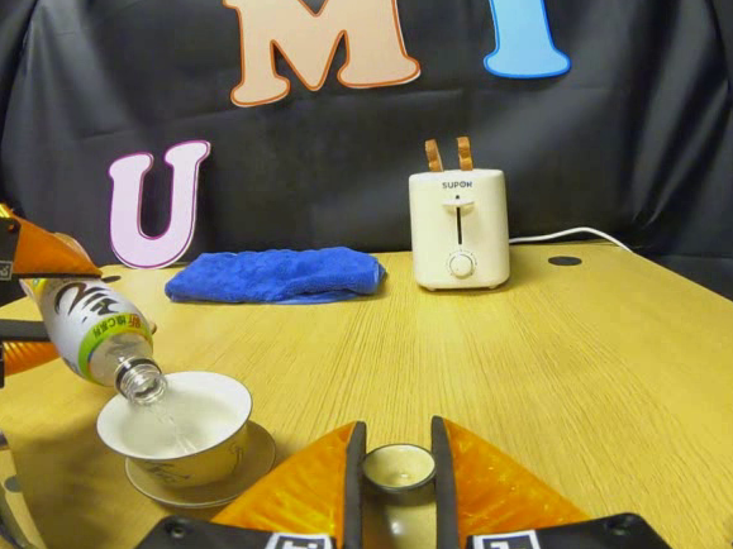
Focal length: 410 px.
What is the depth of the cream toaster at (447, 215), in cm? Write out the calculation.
Physical size: about 12.9 cm
Opposite edges: (410, 217), (506, 212)
Size in the image = sqrt((506 - 410)^2 + (217 - 212)^2) = 96 px
Distance from the camera = focal length * physical size / size in the image = 410 * 12.9 / 96 = 55.1 cm
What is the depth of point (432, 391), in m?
0.299
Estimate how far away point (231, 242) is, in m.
0.835
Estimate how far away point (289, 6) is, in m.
0.651
